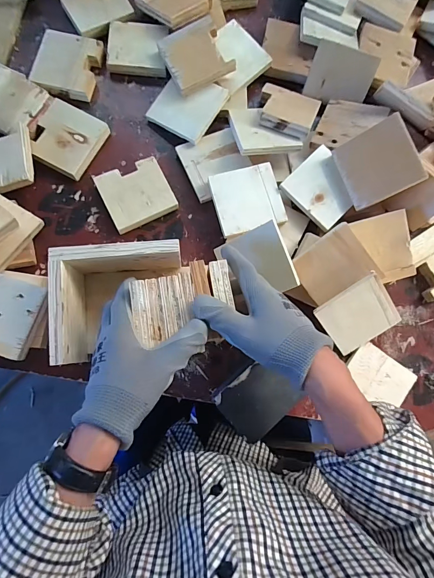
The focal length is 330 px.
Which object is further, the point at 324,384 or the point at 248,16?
the point at 248,16

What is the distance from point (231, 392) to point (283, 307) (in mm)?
140

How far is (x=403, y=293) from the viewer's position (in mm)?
488

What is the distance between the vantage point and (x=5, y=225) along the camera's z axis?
40.4 centimetres

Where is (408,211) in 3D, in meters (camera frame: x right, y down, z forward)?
(0.265, -0.106, 0.457)

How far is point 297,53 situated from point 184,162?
0.253 metres

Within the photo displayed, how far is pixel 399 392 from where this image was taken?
1.487 ft

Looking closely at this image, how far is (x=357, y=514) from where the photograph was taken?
0.300 m

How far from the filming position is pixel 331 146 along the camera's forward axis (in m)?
0.464

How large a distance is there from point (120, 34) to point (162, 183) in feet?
0.799

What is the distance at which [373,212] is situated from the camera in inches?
18.87

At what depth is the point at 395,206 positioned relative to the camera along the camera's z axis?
18.29 inches

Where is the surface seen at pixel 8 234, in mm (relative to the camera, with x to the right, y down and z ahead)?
(-259, -69, 412)

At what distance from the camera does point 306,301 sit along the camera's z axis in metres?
0.433

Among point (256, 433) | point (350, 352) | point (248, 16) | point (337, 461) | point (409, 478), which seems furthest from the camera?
point (248, 16)

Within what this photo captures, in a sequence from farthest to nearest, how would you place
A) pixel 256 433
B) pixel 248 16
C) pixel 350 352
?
pixel 248 16, pixel 350 352, pixel 256 433

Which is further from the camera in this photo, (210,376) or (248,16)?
(248,16)

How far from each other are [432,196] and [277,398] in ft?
1.071

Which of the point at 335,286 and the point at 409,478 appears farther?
the point at 335,286

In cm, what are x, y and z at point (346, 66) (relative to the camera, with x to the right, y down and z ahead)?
(18.5, -31.8, 47.2)

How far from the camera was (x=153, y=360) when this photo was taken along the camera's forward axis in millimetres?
315

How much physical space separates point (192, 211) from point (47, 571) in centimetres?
40.9

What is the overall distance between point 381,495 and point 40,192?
0.531 metres
